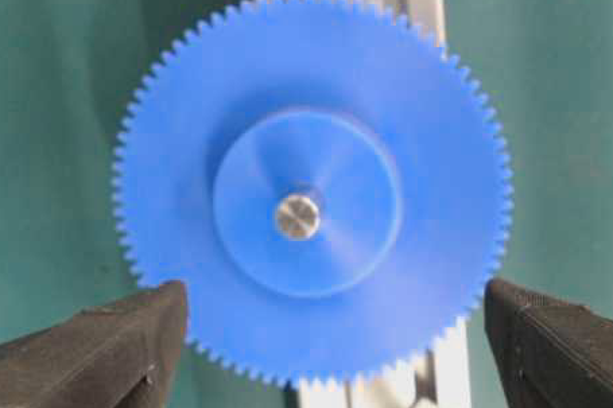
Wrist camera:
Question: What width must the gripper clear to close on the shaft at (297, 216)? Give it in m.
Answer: 0.012

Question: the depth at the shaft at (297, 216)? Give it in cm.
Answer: 23.7

